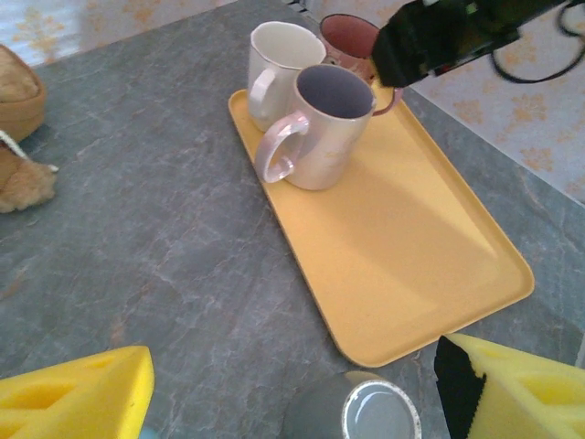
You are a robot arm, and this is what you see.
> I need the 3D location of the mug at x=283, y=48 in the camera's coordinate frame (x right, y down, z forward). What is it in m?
[-0.005, -0.197, 0.410]
